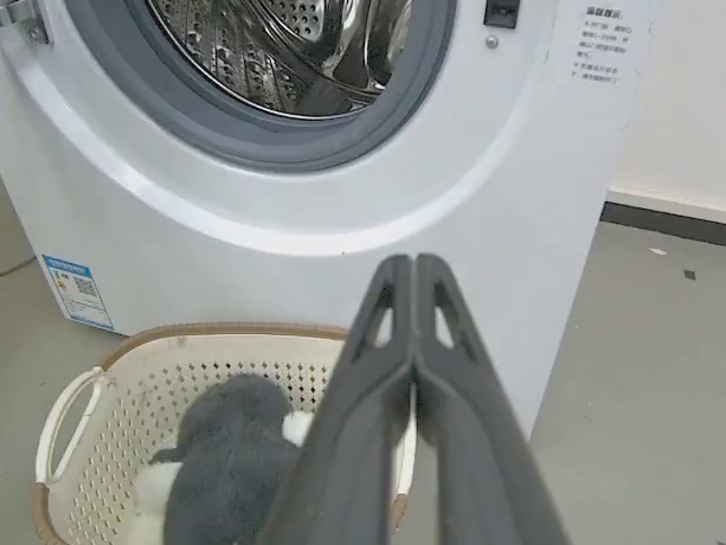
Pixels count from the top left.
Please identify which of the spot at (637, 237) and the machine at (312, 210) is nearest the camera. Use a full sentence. Of the machine at (312, 210) and the spot at (637, 237), the one nearer the lens is the machine at (312, 210).
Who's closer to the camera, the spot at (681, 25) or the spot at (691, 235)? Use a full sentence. Depth-wise, of the spot at (681, 25) and the spot at (691, 235), the nearer is the spot at (681, 25).
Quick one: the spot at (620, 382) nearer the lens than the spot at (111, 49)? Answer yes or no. No.
